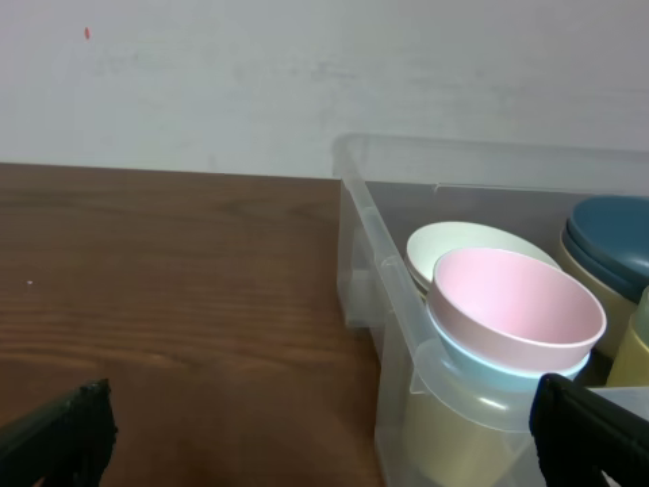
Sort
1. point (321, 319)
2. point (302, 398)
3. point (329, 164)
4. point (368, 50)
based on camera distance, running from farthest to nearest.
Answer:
point (329, 164) > point (368, 50) > point (321, 319) > point (302, 398)

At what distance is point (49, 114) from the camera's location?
54.4 cm

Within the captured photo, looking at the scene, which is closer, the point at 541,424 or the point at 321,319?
the point at 541,424

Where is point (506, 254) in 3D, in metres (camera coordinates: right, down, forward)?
(0.096, 0.006, 0.235)

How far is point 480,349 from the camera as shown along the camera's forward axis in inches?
7.28

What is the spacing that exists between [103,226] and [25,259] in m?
0.082

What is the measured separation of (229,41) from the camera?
0.516 metres

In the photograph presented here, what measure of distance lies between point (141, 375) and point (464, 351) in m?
0.225

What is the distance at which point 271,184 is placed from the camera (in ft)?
1.946

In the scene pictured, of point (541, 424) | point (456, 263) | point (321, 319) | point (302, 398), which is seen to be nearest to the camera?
point (541, 424)

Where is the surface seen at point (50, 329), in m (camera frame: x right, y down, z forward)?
(-0.210, 0.066, 0.329)

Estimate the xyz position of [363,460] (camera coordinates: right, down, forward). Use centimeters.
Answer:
(2.3, 13.2, 26.7)

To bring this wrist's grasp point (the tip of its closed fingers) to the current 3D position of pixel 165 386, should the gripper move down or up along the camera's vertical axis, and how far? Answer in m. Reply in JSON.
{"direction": "down", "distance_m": 0.064}

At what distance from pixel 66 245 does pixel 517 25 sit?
0.564 m

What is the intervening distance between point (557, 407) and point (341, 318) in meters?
0.301

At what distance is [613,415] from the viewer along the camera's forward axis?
0.070 metres

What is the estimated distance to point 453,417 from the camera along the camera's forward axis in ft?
0.569

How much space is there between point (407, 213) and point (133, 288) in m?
0.254

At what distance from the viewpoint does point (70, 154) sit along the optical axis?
0.572 metres

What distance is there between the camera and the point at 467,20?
0.525m

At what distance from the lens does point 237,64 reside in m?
0.530

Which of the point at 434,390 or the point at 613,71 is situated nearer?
the point at 434,390

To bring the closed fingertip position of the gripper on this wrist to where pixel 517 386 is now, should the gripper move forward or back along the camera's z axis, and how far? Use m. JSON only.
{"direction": "forward", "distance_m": 0.087}

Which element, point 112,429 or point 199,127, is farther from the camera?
point 199,127

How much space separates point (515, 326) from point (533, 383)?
52 mm

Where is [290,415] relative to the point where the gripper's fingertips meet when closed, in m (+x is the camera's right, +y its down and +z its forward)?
(-0.020, 0.080, 0.193)

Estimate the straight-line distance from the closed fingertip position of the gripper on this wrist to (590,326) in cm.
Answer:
15.1
